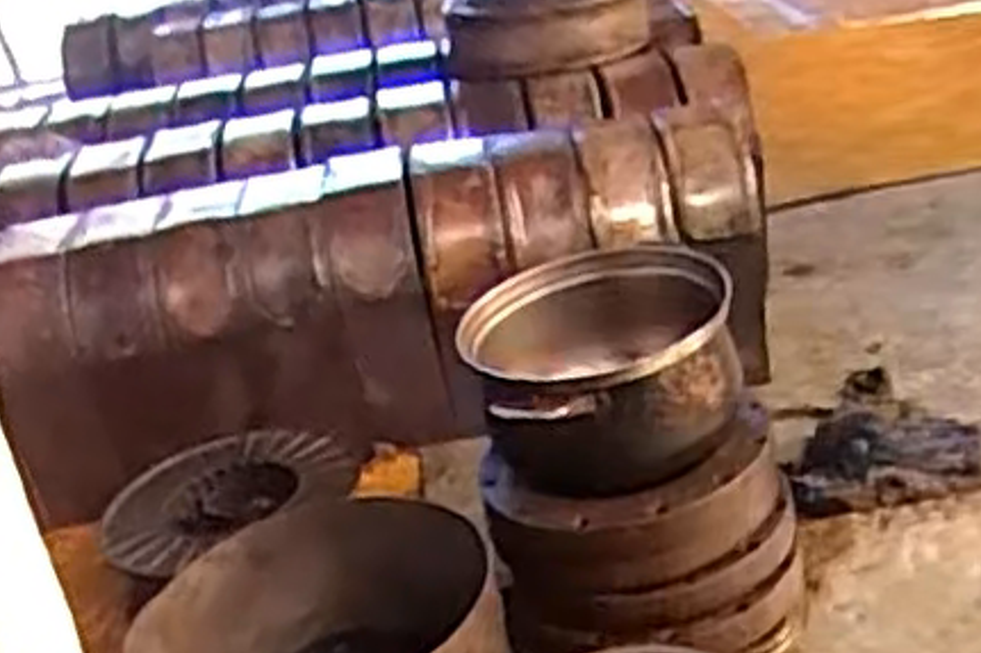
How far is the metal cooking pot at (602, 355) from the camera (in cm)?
110.3
